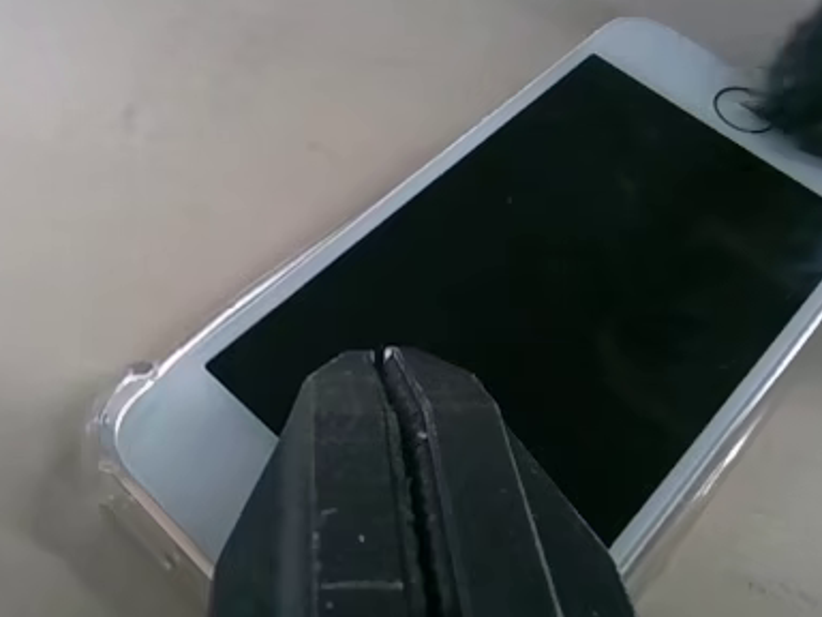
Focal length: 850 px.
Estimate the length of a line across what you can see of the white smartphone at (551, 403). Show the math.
Physical size ≈ 6.3 cm
Edge pixels: (394, 189), (661, 553)
Size in the image = √((661 - 394)² + (553 - 189)²) = 451 px
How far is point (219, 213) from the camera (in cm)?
12.6
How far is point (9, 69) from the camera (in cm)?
13.7
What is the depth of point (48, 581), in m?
0.094
